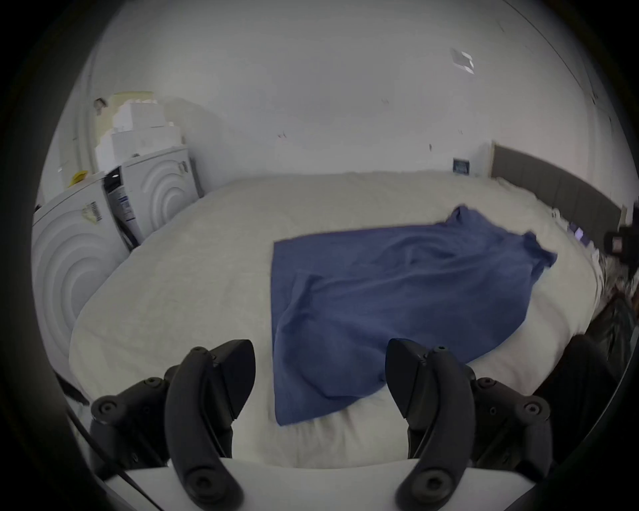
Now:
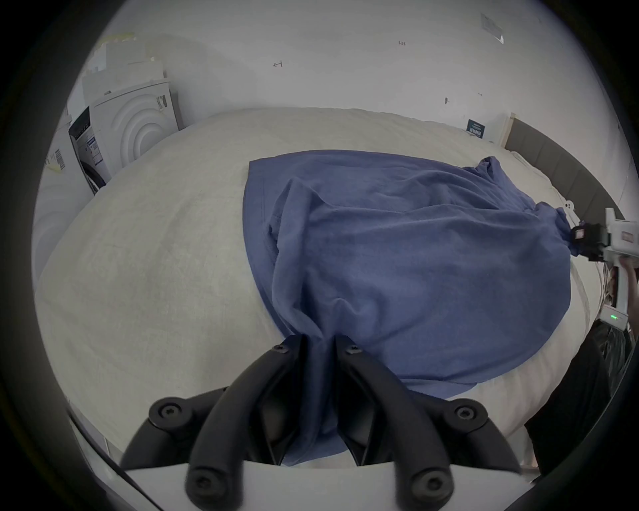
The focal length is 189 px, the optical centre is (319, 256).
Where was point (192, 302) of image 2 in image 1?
[251, 337]
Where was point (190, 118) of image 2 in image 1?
[208, 183]
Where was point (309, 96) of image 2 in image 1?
[310, 163]
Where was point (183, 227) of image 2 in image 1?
[235, 293]
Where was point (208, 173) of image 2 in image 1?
[242, 251]
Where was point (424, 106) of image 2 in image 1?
[411, 157]
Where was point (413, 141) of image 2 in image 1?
[395, 206]
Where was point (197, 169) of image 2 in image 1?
[233, 246]
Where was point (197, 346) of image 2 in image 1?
[256, 359]
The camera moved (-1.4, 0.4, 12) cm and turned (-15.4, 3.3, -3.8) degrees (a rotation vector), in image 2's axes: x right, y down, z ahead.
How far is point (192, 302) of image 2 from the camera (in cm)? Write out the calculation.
Match in image 1: (251, 337)
Lens distortion: too large to triangulate
Estimated depth ≈ 11.5 cm
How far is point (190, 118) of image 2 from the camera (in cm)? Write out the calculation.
Match in image 1: (208, 183)
Lens distortion: too large to triangulate
Estimated depth ≈ 76.5 cm
